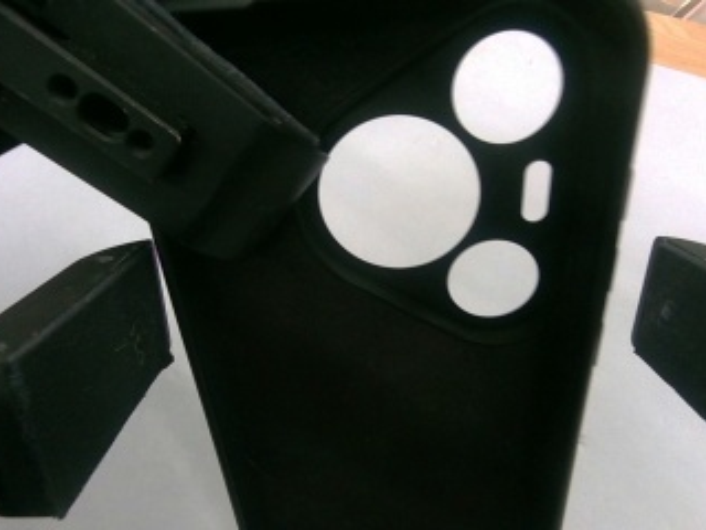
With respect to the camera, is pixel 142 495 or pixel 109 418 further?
pixel 142 495

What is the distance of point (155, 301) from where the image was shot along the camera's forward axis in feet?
0.284

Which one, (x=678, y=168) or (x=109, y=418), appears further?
(x=678, y=168)

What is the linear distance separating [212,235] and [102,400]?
0.029 meters

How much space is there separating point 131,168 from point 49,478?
0.135 feet

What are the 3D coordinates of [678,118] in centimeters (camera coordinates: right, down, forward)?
(19.4, -8.7, 27.8)

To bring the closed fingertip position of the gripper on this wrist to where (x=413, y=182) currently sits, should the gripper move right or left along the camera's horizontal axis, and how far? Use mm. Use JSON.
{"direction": "right", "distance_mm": 24}

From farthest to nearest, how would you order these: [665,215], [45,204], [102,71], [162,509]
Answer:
[45,204]
[665,215]
[162,509]
[102,71]

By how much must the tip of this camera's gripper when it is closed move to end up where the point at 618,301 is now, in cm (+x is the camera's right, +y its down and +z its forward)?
(10.9, 1.0, 10.2)

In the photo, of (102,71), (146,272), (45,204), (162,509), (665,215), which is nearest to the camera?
(102,71)

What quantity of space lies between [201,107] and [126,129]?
1.0 centimetres

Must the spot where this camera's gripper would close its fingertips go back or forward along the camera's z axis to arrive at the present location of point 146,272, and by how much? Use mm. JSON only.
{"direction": "back", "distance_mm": 28}

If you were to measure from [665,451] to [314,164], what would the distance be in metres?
0.180

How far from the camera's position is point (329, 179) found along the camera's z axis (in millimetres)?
293

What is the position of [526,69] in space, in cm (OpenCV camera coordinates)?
(12.0, -13.6, 32.8)

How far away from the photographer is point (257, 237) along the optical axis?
0.077 meters

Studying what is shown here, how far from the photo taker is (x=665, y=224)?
0.235 metres

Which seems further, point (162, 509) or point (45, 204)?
point (45, 204)

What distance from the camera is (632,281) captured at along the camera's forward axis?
0.718ft

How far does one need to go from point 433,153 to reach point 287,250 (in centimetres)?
21.7

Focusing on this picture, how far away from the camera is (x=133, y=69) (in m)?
0.062

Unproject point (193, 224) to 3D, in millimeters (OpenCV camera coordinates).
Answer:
(-24, -6, 72)

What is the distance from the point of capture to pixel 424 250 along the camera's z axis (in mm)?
249

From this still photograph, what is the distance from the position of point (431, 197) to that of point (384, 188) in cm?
2.8

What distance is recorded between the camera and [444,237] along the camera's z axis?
0.252m

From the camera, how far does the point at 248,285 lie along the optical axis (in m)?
0.098

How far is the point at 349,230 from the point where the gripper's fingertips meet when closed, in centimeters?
15.6
